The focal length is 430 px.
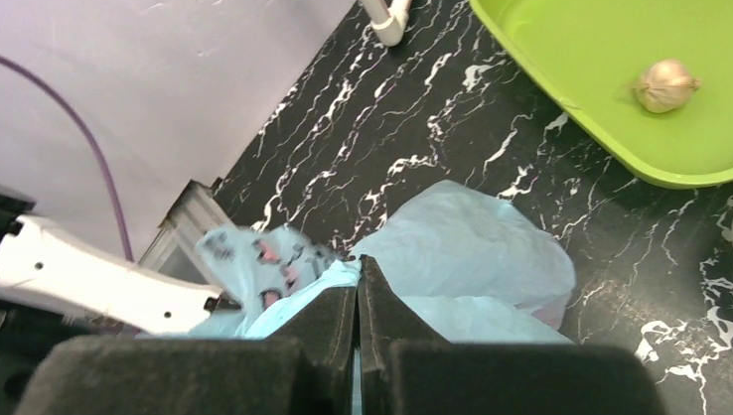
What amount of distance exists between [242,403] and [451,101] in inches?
21.63

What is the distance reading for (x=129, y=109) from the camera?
0.58m

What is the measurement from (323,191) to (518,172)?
25.5 cm

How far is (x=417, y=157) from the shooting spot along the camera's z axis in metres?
0.54

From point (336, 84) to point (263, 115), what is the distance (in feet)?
0.44

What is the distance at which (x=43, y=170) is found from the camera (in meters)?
0.54

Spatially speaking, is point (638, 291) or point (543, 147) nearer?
point (638, 291)

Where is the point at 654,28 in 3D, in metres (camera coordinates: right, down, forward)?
(0.310, -0.193, 0.463)

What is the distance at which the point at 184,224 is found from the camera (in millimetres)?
696

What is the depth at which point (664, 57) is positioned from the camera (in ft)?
1.47

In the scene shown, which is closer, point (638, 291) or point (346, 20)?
point (638, 291)

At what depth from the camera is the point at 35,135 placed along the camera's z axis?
517mm

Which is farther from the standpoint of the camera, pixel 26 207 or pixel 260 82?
pixel 260 82

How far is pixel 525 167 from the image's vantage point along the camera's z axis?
0.48 metres

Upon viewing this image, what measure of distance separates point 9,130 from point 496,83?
0.58 metres

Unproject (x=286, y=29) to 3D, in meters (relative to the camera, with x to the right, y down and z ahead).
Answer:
(-0.126, -0.282, 0.681)

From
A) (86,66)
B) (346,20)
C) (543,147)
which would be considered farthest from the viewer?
(346,20)

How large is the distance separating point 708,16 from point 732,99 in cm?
10.1

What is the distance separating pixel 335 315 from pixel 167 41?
1.947 ft

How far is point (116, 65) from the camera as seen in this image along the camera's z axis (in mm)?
541

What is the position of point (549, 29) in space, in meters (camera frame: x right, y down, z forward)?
(0.220, -0.214, 0.516)

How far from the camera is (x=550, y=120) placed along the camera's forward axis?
0.48 meters

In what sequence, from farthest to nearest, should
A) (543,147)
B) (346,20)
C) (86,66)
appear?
(346,20) > (86,66) > (543,147)
